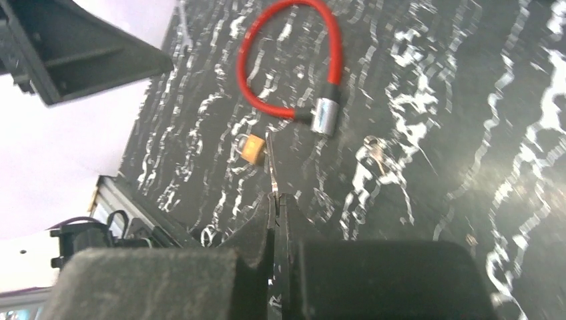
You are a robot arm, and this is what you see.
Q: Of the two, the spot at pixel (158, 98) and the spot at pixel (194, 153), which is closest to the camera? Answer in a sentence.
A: The spot at pixel (194, 153) is closer.
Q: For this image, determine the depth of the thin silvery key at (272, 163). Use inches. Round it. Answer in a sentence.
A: It's roughly 15 inches from the lens.
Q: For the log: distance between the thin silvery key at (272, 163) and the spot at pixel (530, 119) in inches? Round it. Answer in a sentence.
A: The distance is about 10 inches.
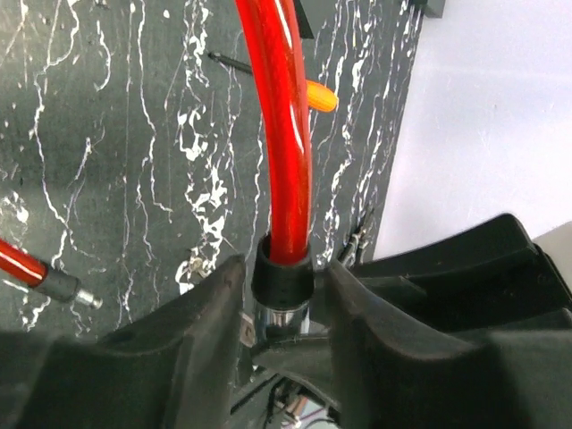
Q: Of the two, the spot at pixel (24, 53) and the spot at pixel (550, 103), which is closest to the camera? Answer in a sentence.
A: The spot at pixel (24, 53) is closer.
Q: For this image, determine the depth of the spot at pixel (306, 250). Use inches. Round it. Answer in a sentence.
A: It's roughly 5 inches from the lens.
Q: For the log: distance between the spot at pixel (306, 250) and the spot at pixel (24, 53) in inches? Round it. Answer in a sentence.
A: The distance is about 8 inches.
